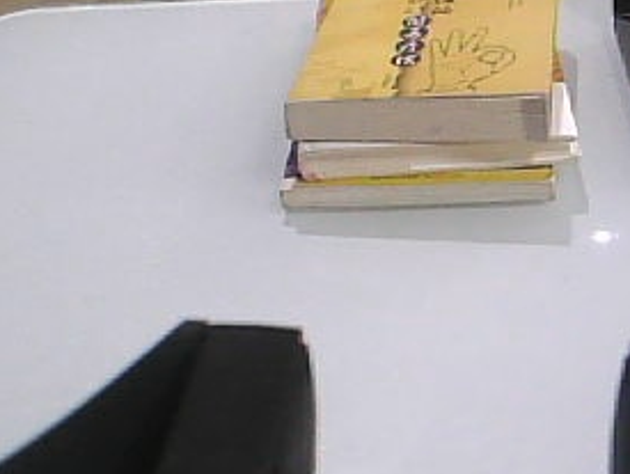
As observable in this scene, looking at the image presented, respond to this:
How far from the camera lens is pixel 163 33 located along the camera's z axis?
84.6cm

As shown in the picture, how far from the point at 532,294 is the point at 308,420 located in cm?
45.0

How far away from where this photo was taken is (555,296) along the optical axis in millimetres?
548

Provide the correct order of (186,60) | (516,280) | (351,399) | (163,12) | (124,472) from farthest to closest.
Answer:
(163,12), (186,60), (516,280), (351,399), (124,472)

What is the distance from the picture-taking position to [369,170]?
0.62m

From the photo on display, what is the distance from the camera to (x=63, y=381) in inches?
21.56

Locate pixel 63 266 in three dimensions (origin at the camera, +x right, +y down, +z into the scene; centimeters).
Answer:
(-13.1, 1.5, 62.1)

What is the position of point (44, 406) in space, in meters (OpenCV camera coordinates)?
(-0.119, 0.075, 0.537)

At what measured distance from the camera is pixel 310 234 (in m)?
0.62

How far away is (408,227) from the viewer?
611 mm

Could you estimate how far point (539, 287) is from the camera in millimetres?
556

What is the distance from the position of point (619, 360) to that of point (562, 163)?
0.14m

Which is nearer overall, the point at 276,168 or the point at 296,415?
the point at 296,415

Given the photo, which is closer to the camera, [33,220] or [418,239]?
[418,239]

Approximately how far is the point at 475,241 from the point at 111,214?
208 millimetres

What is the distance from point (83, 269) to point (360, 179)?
0.499ft

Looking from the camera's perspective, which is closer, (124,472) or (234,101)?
(124,472)

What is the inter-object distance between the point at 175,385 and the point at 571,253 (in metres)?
0.49

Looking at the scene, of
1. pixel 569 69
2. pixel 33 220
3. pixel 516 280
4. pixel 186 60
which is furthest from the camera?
pixel 186 60

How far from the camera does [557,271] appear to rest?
56.4 cm

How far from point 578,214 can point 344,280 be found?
133 mm

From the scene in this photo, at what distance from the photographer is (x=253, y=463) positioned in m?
0.10

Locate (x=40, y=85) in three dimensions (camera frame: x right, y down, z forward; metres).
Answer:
(-0.185, -0.104, 0.795)
